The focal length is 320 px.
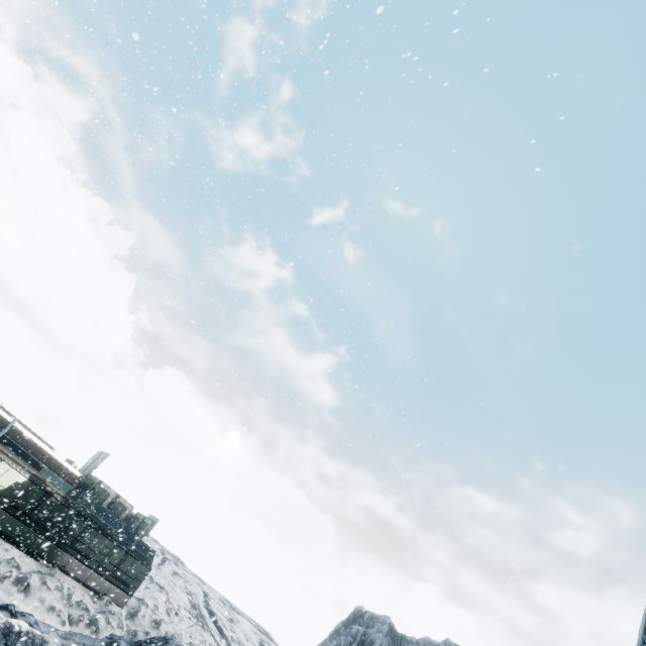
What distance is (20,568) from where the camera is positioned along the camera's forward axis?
55.7 ft

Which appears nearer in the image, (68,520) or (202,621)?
(68,520)

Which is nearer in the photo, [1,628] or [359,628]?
[1,628]

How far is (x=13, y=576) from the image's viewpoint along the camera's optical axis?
643 inches

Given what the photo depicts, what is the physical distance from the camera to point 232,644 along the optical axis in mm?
36969

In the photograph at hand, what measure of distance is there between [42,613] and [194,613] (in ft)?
86.4

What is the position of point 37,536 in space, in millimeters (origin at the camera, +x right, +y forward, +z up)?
(-18015, 20406, -13487)

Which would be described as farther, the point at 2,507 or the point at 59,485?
the point at 59,485

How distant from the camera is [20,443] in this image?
22.1 metres

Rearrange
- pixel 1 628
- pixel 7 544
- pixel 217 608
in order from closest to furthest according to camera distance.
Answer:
pixel 1 628 → pixel 7 544 → pixel 217 608

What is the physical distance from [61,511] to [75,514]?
35.0 inches

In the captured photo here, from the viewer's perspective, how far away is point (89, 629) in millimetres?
18000

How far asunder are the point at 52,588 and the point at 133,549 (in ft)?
22.2

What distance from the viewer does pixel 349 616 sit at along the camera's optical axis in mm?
34062

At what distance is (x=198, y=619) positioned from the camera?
35281 millimetres

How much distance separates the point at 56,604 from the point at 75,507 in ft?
17.8

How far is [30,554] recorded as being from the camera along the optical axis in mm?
20047

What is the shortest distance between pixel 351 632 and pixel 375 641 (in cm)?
234

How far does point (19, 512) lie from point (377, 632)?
30.5 meters

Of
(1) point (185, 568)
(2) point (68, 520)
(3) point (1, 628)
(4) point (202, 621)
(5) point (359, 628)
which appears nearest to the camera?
(3) point (1, 628)

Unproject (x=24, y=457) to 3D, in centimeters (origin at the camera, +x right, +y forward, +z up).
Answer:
(-2359, 2555, -1066)

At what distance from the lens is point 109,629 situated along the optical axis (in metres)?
19.3

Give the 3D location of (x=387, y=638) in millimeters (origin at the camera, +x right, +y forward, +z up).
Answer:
(5779, 29125, -28442)
